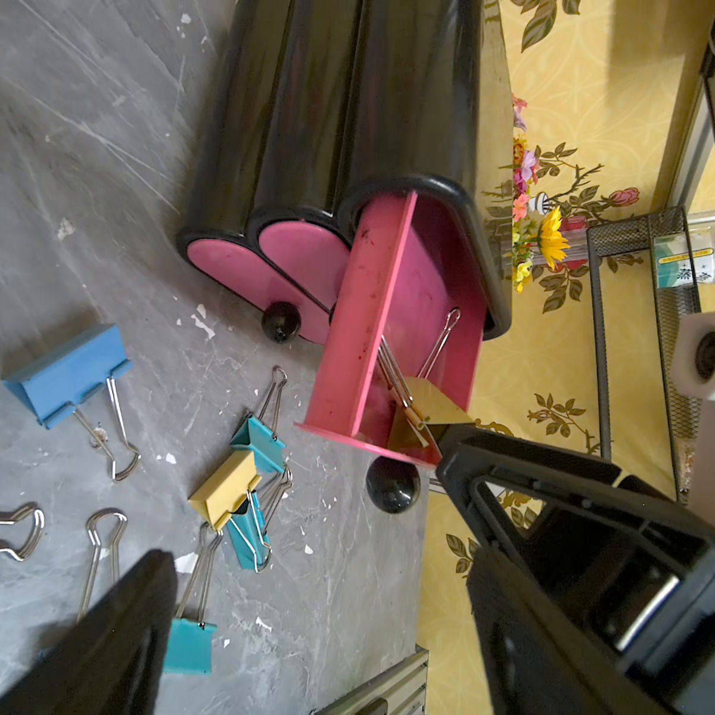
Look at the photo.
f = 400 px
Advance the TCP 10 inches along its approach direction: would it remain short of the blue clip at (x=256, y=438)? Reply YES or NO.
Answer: NO
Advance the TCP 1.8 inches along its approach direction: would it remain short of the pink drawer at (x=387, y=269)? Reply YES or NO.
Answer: YES
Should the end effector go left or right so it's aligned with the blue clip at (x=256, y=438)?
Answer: left
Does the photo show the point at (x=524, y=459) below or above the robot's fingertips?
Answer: above
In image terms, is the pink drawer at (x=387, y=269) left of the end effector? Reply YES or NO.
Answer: NO
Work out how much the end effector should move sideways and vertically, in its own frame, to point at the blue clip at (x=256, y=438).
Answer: 1.8 inches to the left, 4.3 inches down
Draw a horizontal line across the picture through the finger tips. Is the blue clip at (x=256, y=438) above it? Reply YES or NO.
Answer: YES
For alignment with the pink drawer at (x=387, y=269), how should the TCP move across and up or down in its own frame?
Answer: 1.2 inches to the right, 1.5 inches up
